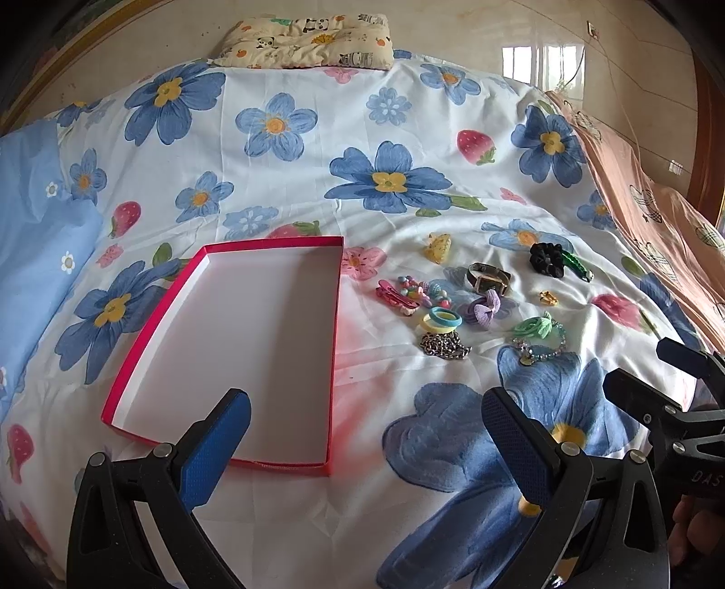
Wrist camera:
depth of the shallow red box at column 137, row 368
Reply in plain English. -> Seen from the camera, the shallow red box at column 137, row 368 lies at a depth of 20.9 centimeters.
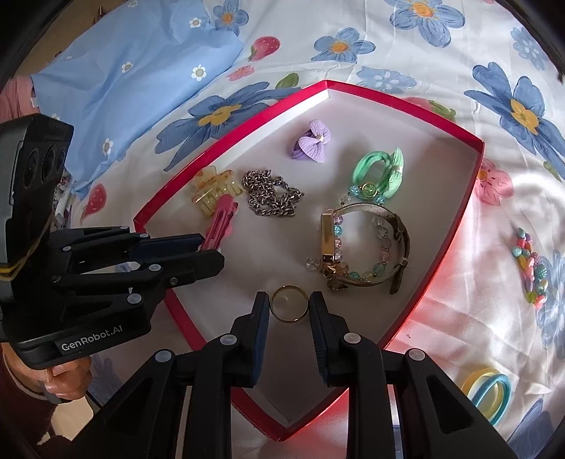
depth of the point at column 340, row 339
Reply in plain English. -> Seen from the camera, the point at column 340, row 339 lies at a depth of 7.8 centimeters.
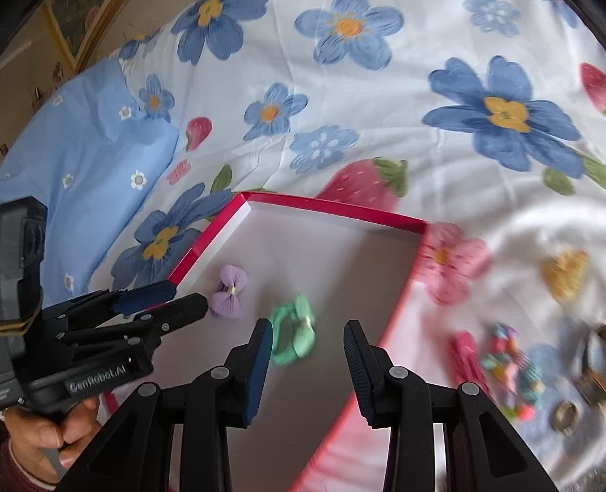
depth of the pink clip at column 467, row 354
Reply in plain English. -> Seen from the camera, the pink clip at column 467, row 354 lies at a depth of 12.4 centimeters.
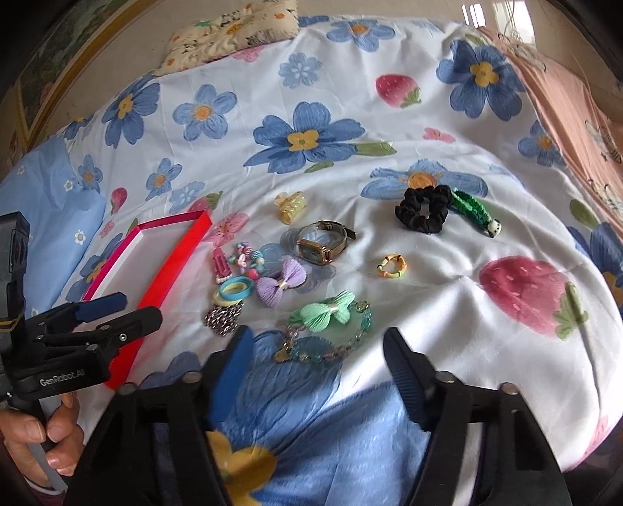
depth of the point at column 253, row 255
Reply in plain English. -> Seen from the camera, the point at column 253, row 255 lies at a depth of 27.3 centimeters.
